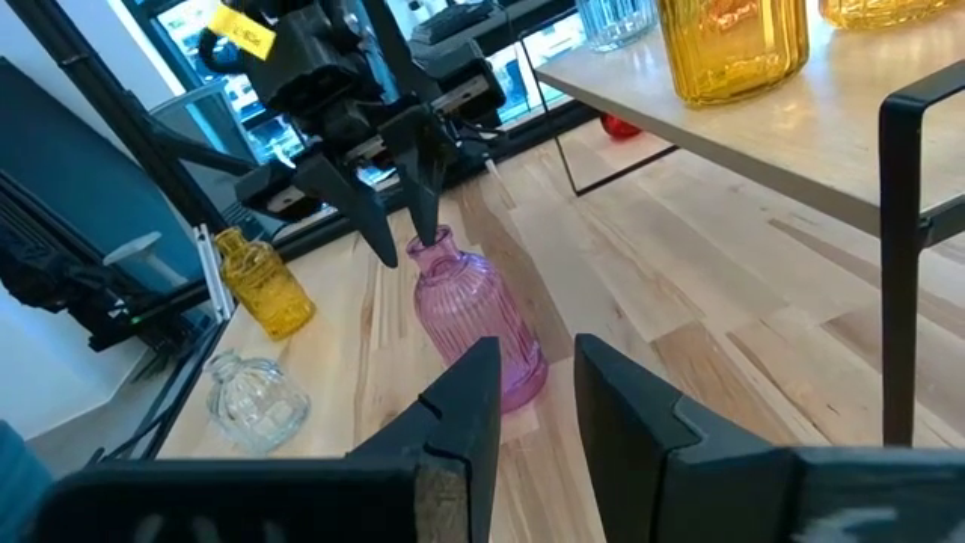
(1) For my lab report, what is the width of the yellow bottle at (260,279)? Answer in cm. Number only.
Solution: 6.1
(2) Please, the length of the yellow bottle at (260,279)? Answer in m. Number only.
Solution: 0.135
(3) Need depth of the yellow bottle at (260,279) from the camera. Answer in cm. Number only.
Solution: 53.2
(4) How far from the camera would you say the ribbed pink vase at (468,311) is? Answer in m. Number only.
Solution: 0.291
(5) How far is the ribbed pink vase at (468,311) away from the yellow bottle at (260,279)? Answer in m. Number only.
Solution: 0.341
